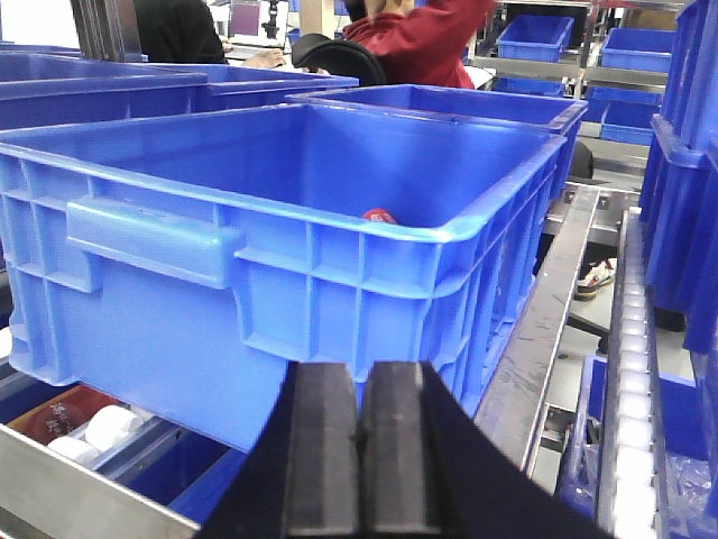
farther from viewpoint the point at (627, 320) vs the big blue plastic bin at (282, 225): the point at (627, 320)
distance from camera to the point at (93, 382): 14.1 inches
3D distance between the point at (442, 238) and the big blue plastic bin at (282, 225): 2.9 inches
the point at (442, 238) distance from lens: 9.1 inches
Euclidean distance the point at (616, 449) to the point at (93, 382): 13.9 inches
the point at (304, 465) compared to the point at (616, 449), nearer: the point at (304, 465)
